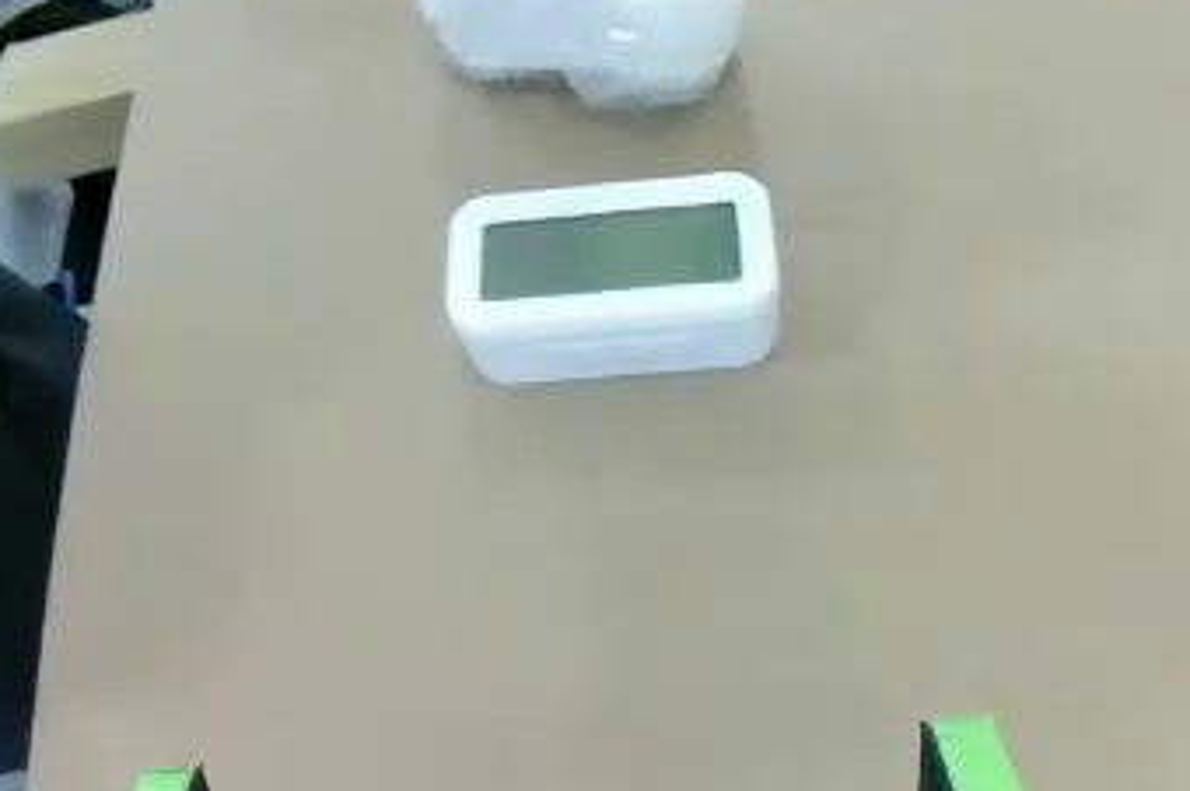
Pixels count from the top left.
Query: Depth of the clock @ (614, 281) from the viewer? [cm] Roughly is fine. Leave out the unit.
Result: 51
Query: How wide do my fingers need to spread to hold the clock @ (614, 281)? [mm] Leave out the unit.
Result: 82
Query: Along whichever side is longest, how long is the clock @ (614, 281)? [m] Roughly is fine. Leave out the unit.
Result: 0.13
